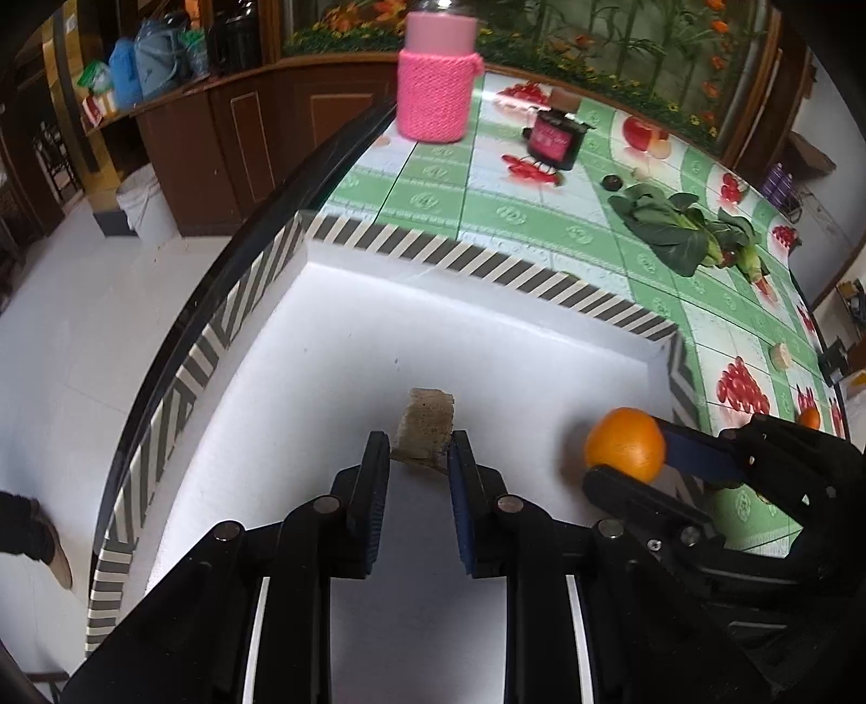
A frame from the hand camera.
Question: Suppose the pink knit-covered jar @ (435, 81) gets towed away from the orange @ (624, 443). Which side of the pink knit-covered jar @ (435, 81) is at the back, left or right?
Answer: right

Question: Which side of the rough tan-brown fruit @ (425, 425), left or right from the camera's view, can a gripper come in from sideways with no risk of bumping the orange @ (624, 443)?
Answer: left

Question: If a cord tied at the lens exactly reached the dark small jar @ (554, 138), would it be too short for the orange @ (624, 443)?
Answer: no

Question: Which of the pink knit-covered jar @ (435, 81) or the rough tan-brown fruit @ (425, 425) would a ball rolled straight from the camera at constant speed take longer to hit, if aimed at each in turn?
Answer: the pink knit-covered jar

